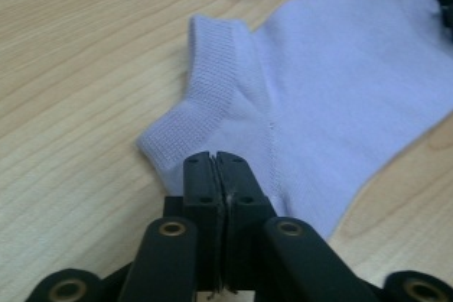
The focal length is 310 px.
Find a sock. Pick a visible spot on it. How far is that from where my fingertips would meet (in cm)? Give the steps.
Where the fingertips would meet: pixel (210, 190), depth ≈ 11.4 cm
Sock: pixel (318, 91), depth ≈ 13.1 cm
Forward = object depth - fingertip depth = 13.1 - 11.4 = 1.7 cm
Right of the fingertips ≈ 4.7 cm
Down from the fingertips ≈ -4.0 cm
Distance = √(forward² + right² + down²) = √(1.7² + 4.7² + (-4.0)²) = 6.4 cm
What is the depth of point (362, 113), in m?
0.13
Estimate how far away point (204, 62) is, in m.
0.12
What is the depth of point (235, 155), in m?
0.10
